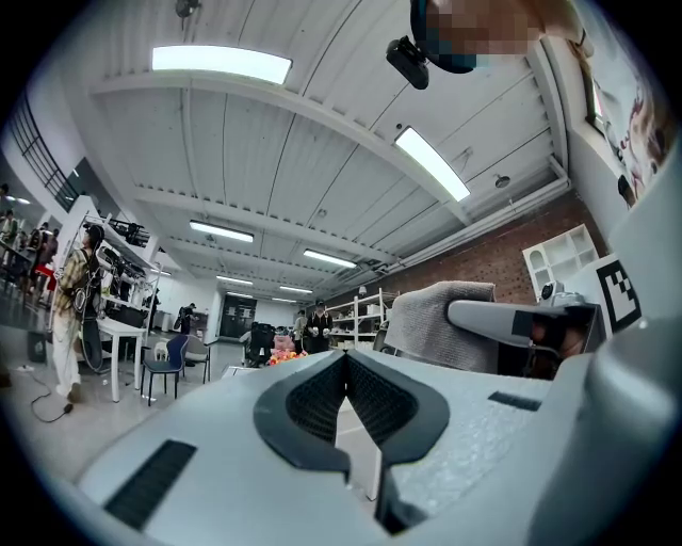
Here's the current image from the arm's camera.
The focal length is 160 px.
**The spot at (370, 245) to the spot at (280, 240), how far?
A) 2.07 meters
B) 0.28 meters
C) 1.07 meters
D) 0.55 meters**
A

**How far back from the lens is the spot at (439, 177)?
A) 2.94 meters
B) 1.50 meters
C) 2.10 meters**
B

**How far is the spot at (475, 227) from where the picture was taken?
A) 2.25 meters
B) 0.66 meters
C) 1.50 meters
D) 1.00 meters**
A

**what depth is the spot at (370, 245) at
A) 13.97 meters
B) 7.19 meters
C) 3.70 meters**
C

